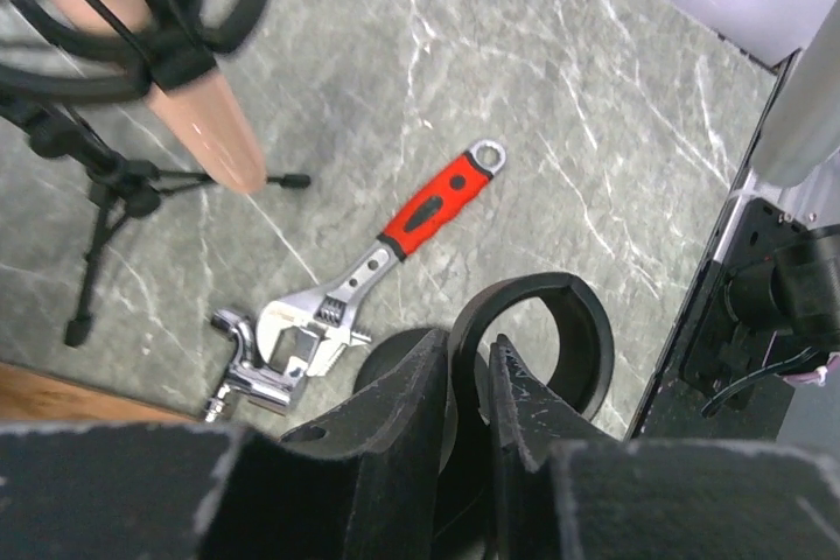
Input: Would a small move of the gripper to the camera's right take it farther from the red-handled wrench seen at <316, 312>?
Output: Yes.
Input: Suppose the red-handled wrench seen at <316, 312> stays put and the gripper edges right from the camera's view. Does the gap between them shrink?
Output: No.
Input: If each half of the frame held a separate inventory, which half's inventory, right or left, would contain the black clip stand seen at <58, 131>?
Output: Left.
